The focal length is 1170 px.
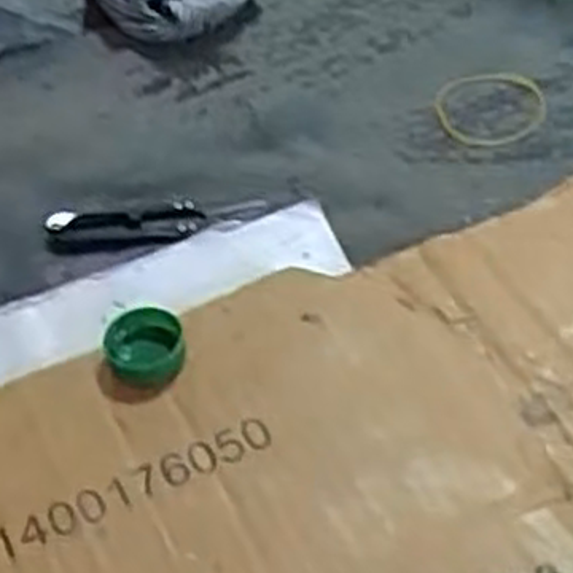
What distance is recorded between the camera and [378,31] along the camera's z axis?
62.4cm

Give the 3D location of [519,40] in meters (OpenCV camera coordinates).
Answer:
(0.118, -0.125, 0.604)

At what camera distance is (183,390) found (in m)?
0.452

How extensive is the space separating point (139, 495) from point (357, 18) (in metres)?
0.316

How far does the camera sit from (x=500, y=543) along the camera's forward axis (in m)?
0.401

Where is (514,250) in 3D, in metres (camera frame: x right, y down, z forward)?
(0.096, -0.015, 0.497)

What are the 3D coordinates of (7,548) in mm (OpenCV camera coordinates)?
(-100, 94, 409)

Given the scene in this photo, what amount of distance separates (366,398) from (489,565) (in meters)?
0.081

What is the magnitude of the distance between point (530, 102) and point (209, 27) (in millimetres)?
170

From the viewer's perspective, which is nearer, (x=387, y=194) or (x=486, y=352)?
(x=486, y=352)

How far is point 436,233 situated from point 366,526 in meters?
0.154

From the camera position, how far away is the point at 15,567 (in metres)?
0.404

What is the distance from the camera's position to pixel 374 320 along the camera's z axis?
0.469 meters

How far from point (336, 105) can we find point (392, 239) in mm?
102

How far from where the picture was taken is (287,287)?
48.2 centimetres

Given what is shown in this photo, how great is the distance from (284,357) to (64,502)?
103mm

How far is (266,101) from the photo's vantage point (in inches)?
23.42

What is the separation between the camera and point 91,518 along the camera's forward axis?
416 millimetres

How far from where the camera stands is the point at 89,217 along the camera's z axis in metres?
0.536
